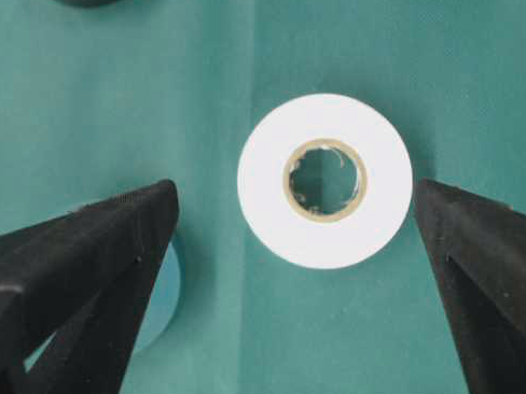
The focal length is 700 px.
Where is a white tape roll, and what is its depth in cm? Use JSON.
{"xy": [314, 240], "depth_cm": 30.2}
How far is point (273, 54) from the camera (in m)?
0.317
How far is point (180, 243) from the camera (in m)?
0.317
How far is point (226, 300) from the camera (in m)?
0.321
